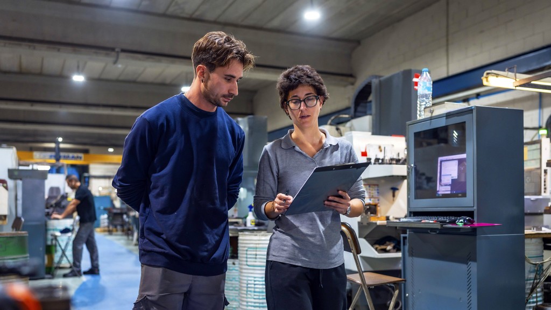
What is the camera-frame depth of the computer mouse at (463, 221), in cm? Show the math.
Opposite edges: (455, 222), (474, 220)
Real span parallel to the image plane ~ 10.5 cm
Apparent span = sqrt((474 - 455)**2 + (222 - 220)**2) = 19 px
Focal length ~ 490 px
Distance = focal length * real span / apparent span = 490 * 10.5 / 19 = 270.8 cm
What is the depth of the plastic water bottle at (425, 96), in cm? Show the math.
Opposite edges: (424, 68), (423, 117)
Real span parallel to the image plane ~ 37.9 cm
Apparent span = sqrt((424 - 423)**2 + (117 - 68)**2) = 49 px
Distance = focal length * real span / apparent span = 490 * 37.9 / 49 = 379.0 cm
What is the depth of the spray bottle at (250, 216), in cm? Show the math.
Opposite edges: (250, 204), (250, 226)
Real span parallel to the image plane ~ 23.8 cm
Apparent span = 226 - 204 = 22 px
Distance = focal length * real span / apparent span = 490 * 23.8 / 22 = 530.1 cm
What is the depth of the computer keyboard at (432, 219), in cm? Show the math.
Opposite edges: (399, 219), (457, 219)
Real span parallel to the image plane ~ 34.0 cm
Apparent span = 457 - 399 = 58 px
Distance = focal length * real span / apparent span = 490 * 34.0 / 58 = 287.2 cm
